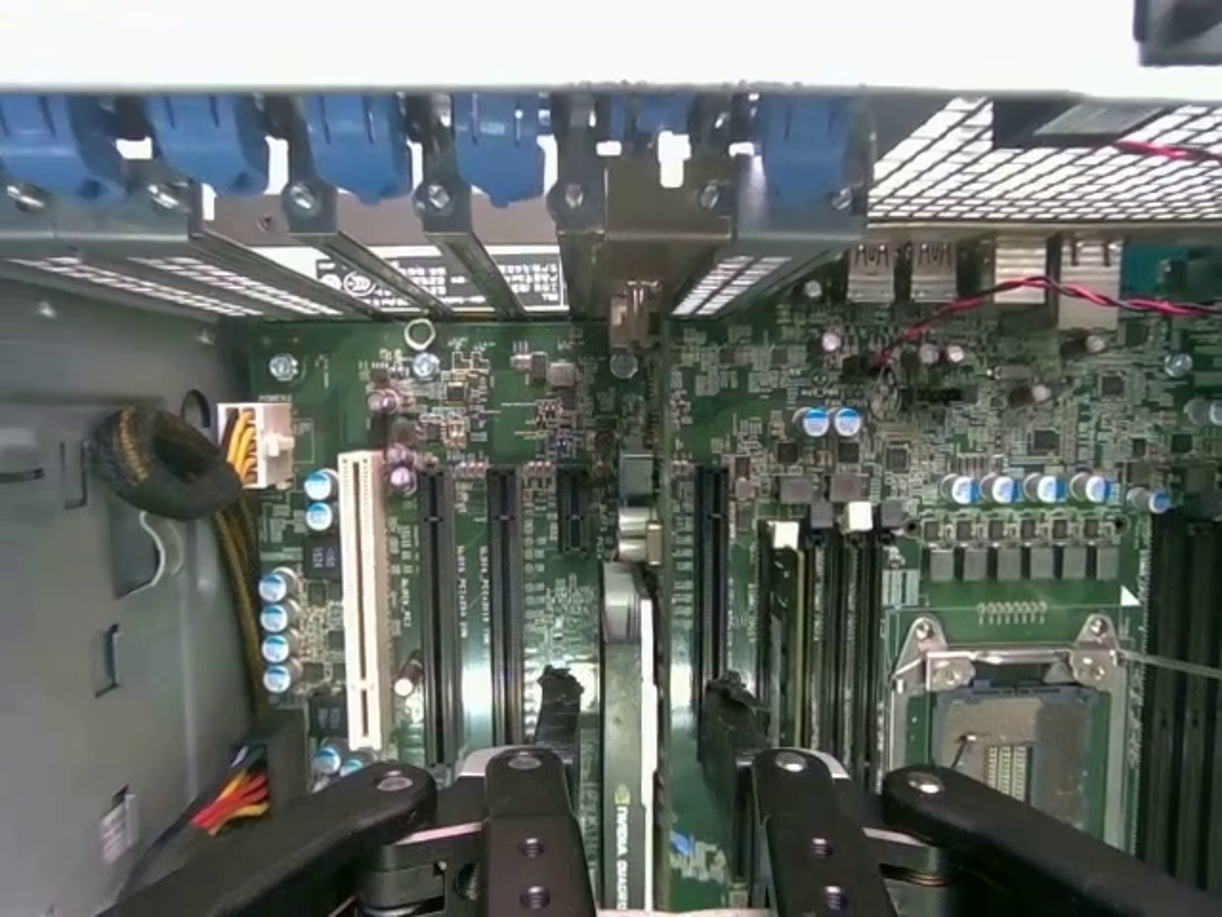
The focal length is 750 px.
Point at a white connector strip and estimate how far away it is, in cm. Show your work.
Pixel: (363, 511)
Opposite edges: (360, 451), (372, 747)
Apparent span = √((372 - 360)² + (747 - 451)²) = 296 px
Real span ≈ 8.6 cm
Depth = focal length × real span / apparent span = 750 × 8.6 / 296 = 21.8 cm
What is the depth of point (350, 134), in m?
0.098
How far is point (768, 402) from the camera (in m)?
0.226
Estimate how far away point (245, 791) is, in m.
0.199
